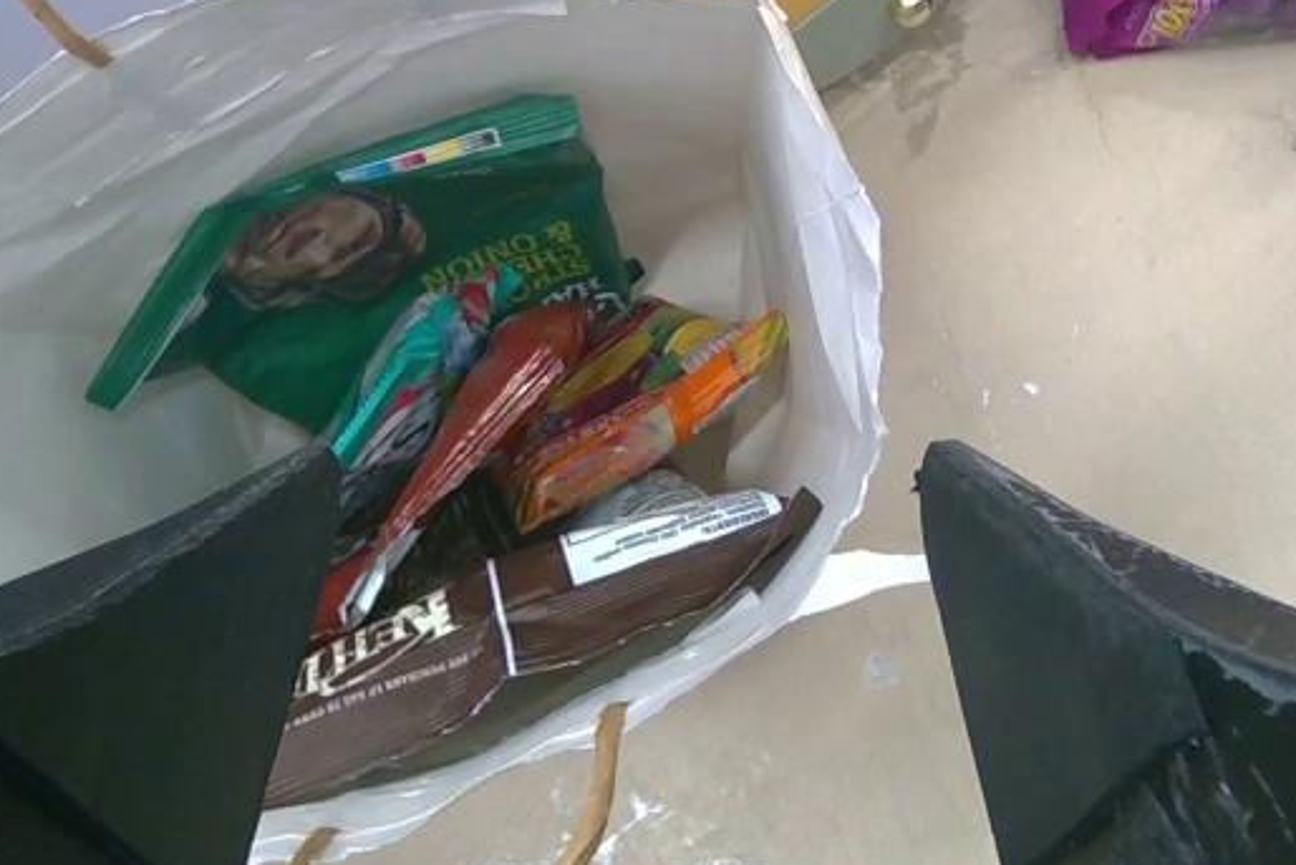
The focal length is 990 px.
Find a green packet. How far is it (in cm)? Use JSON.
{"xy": [283, 286], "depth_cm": 39.2}
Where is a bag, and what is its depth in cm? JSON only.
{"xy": [16, 253], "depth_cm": 27.7}
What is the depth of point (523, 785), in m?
0.45
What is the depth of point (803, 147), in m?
0.25
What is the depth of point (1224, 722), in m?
0.07
